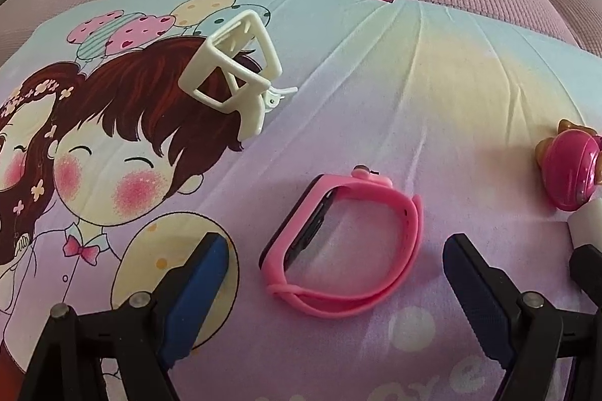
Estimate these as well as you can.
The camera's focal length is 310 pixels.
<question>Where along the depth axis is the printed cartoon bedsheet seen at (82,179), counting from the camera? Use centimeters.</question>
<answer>12.9 cm</answer>
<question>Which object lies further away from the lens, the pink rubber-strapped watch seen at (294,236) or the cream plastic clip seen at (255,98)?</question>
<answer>The cream plastic clip</answer>
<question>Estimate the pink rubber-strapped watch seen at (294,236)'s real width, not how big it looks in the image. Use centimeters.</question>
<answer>4.8 cm</answer>
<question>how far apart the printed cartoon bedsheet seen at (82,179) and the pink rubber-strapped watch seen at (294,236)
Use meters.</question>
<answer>0.128 m</answer>
